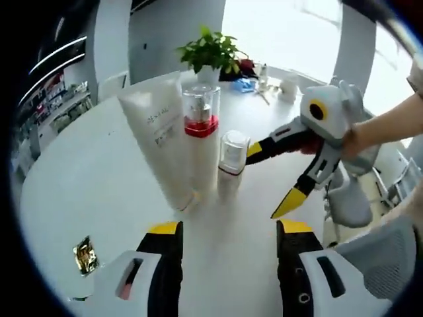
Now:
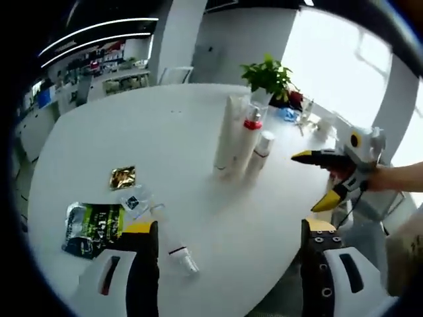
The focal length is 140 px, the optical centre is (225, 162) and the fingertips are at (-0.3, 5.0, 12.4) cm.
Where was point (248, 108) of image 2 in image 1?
[185, 99]
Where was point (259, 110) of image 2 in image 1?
[206, 98]
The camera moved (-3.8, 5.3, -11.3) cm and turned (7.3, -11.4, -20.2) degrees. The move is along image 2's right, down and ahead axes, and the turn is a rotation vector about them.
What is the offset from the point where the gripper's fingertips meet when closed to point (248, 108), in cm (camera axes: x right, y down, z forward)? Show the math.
Same point in image 1: (185, 99)
Lens distortion: too large to triangulate
Depth by eye: about 23.7 cm
Right of the camera: about 4.1 cm
Down from the camera: about -9.7 cm
From the fingertips = (right, down, depth) - fingertips = (4.1, -9.7, 23.7) - (-0.3, 5.0, 12.4) = (4.4, -14.7, 11.3) cm
Between the fingers? no
